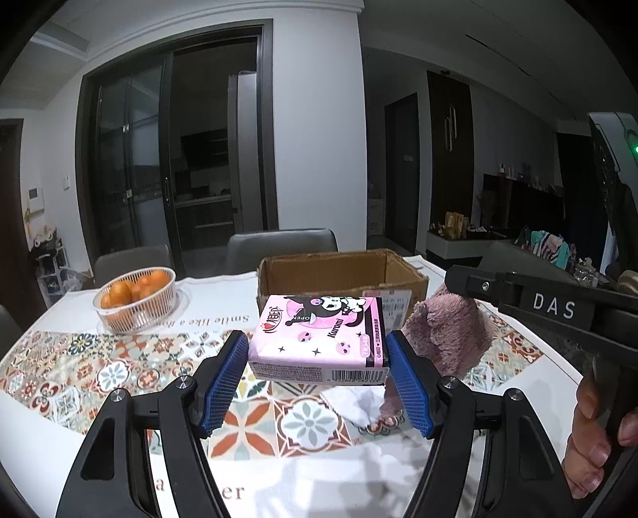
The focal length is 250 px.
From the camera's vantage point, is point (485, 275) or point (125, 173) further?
point (125, 173)

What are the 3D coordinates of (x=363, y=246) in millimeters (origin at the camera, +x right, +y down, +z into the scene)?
(329, -176, 1694)

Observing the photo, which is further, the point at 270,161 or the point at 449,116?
the point at 449,116

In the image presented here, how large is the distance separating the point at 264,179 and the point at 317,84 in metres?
0.723

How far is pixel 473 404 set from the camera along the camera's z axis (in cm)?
6.1

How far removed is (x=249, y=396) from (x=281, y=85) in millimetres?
1605

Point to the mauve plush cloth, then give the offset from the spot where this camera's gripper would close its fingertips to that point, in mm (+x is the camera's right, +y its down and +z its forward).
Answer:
(448, 334), offset (86, 6, 8)

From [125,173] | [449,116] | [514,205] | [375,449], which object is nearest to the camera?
[375,449]

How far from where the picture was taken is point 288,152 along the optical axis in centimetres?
137.6

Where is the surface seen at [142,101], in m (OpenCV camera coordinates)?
(-1.243, -1.214, 1.099)

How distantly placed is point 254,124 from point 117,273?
4.066 ft

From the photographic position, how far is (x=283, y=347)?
0.384ft

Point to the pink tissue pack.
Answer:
(319, 339)

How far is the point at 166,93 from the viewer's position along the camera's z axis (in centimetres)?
111.5

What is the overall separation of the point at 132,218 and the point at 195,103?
226.7 centimetres

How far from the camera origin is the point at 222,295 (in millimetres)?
626

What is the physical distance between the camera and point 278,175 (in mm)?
1426

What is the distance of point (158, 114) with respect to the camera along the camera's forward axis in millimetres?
1162

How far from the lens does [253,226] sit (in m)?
1.665
